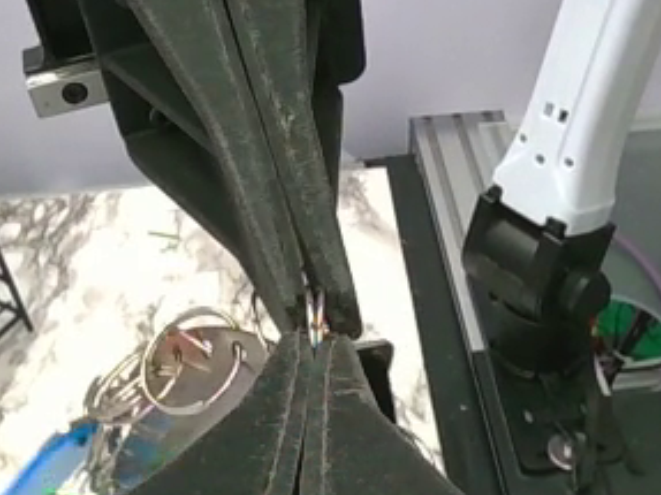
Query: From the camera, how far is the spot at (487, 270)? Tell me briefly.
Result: 22.6 inches, roughly.
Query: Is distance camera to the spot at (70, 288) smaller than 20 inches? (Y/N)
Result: N
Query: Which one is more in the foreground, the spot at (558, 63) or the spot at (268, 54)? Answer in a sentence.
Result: The spot at (268, 54) is closest.
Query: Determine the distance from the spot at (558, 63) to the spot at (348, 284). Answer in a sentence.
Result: It's about 15.0 inches.
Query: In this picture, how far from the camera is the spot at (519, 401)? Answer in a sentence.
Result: The spot at (519, 401) sits about 24.4 inches away.
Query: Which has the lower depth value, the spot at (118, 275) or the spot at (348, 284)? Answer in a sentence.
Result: The nearer one is the spot at (348, 284).
